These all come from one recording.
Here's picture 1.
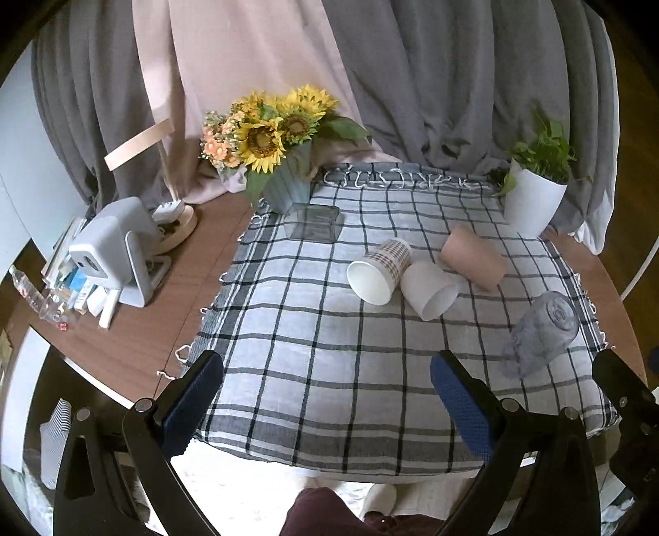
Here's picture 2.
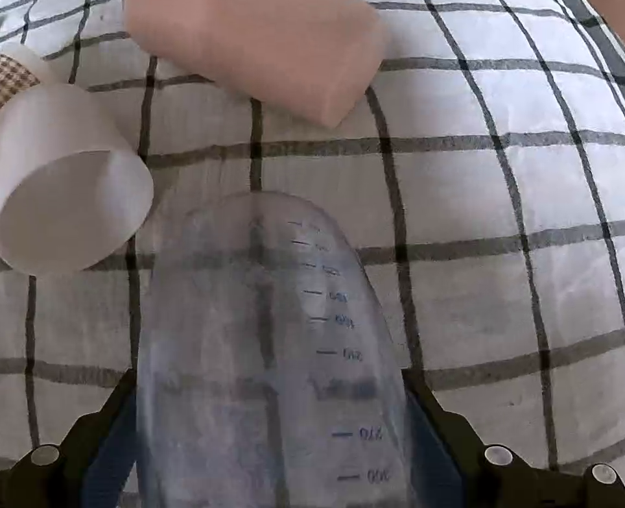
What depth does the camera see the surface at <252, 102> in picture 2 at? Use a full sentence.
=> The distance from the camera to the surface at <252, 102> in picture 2 is 0.185m.
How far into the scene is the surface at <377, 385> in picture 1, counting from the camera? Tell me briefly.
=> The surface at <377, 385> in picture 1 sits 0.284m from the camera.
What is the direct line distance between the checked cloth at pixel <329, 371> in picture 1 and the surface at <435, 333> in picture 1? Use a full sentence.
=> As the crow flies, the checked cloth at pixel <329, 371> in picture 1 to the surface at <435, 333> in picture 1 is 0.153m.
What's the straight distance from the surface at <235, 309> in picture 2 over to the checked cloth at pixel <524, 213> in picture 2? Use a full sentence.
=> As the crow flies, the surface at <235, 309> in picture 2 to the checked cloth at pixel <524, 213> in picture 2 is 0.141m.
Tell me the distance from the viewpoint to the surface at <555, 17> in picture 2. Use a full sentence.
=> From where the picture was taken, the surface at <555, 17> in picture 2 is about 0.212m away.
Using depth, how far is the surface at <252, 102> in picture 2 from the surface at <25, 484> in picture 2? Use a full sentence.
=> The actual distance between the surface at <252, 102> in picture 2 and the surface at <25, 484> in picture 2 is close to 0.180m.
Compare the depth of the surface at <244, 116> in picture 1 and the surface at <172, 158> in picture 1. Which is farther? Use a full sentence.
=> Measured from the camera, the farther of the surface at <244, 116> in picture 1 and the surface at <172, 158> in picture 1 is the surface at <172, 158> in picture 1.
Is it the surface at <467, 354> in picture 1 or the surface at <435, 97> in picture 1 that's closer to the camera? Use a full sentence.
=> Looking at the surface at <467, 354> in picture 1 and the surface at <435, 97> in picture 1, the camera sits closer to the surface at <467, 354> in picture 1.
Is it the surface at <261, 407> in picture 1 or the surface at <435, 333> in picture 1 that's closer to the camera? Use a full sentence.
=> Between the surface at <261, 407> in picture 1 and the surface at <435, 333> in picture 1, the one more in the foreground is the surface at <261, 407> in picture 1.
